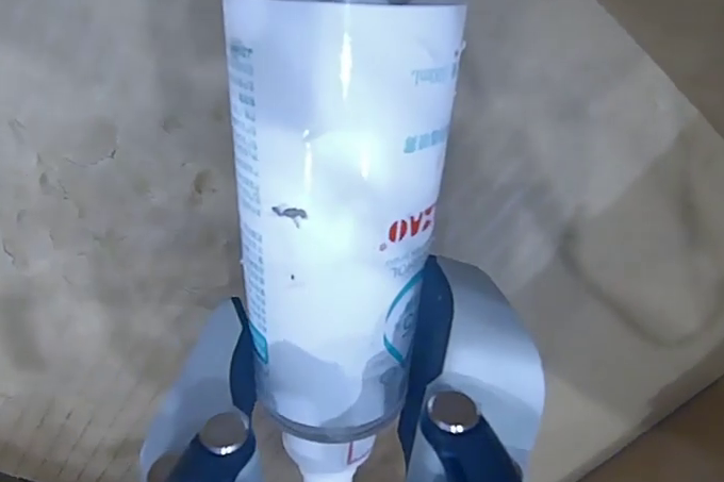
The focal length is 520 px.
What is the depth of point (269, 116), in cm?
8.1
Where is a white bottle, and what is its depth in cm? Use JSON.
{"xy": [342, 46], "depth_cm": 7.3}
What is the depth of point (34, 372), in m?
0.16
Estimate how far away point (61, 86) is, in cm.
11.9
